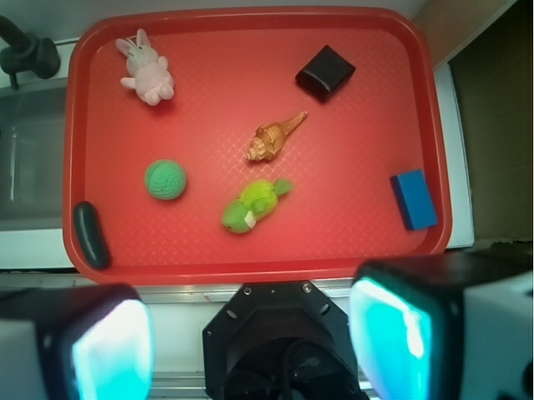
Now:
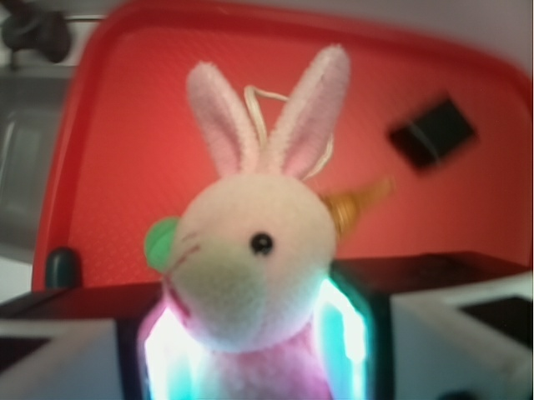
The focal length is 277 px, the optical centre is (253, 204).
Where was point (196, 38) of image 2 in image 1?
[152, 41]
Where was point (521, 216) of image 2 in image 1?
[405, 119]
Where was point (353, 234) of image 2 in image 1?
[286, 152]
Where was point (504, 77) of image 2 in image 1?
[374, 26]
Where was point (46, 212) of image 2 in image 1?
[66, 180]
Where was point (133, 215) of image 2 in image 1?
[130, 170]
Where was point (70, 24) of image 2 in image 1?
[57, 46]
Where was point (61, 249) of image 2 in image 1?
[82, 203]
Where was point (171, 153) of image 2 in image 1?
[149, 123]
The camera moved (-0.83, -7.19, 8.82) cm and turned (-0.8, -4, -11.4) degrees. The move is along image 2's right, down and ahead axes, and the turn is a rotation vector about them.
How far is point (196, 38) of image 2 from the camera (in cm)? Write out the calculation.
Same point in image 1: (152, 41)
Lens distortion: too large to triangulate
Depth by eye ~ 22.1 cm
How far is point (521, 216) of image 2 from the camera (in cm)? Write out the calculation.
Same point in image 1: (405, 119)
Lens distortion: too large to triangulate
Depth by eye ~ 20.1 cm
